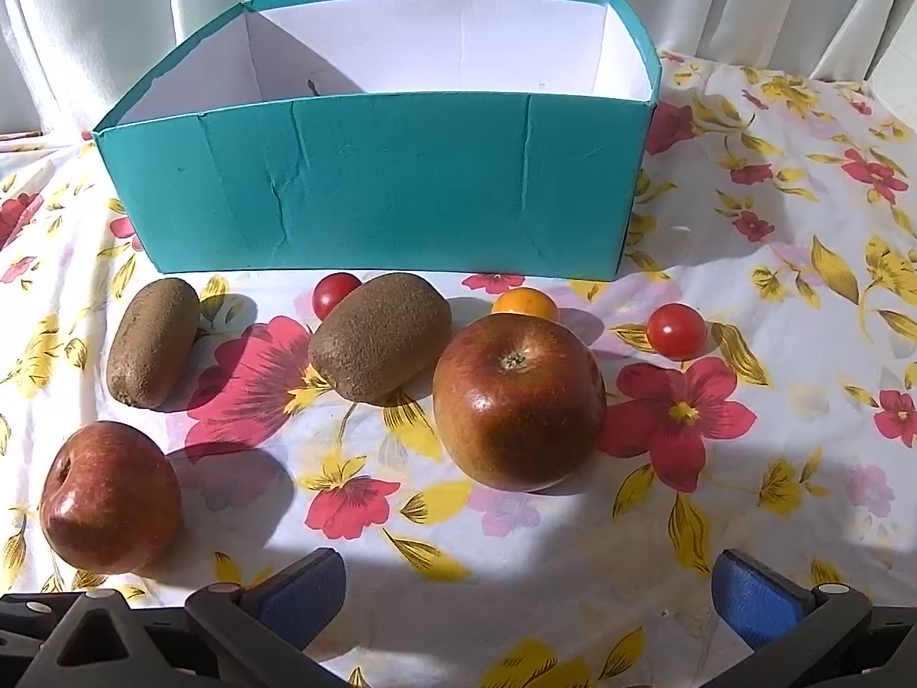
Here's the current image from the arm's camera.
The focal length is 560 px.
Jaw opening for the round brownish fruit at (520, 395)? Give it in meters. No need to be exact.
0.06 m
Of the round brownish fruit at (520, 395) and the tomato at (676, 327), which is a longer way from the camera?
The tomato
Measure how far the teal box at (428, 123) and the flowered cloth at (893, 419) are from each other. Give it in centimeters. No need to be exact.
28 cm
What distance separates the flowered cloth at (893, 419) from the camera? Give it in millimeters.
267 mm
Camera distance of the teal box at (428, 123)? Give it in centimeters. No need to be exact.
21 cm
